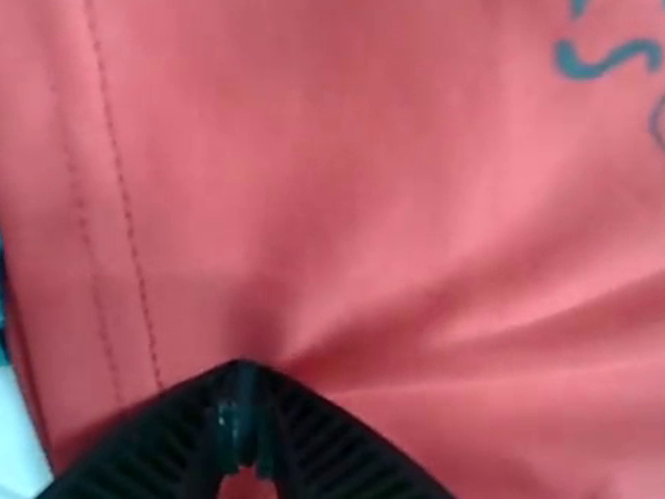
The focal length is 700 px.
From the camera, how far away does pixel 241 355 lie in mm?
123

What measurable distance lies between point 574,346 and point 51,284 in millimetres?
96

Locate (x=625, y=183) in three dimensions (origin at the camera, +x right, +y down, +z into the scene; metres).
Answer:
(0.050, -0.011, 0.127)

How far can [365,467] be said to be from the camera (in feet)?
0.32

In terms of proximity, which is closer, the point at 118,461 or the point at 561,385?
the point at 118,461

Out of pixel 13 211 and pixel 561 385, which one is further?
pixel 561 385

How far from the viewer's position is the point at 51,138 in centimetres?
9.8

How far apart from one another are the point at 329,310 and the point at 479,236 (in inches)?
1.12

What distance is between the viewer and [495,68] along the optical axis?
11.2 centimetres

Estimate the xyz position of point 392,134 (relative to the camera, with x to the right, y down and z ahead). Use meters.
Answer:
(0.009, -0.018, 0.112)

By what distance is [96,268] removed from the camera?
0.354 ft

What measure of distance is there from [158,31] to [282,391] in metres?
0.06

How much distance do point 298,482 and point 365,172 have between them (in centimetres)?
4.9

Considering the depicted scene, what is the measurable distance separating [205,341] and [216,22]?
0.05m

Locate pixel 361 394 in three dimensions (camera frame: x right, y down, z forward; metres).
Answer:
(0.006, 0.027, 0.133)

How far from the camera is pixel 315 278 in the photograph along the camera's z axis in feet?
0.39

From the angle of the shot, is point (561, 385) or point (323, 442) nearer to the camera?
point (323, 442)

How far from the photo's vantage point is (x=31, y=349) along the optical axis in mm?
109

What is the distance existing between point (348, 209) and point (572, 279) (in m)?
0.04

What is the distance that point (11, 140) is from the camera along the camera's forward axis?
96 millimetres

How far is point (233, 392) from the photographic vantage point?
0.373 feet
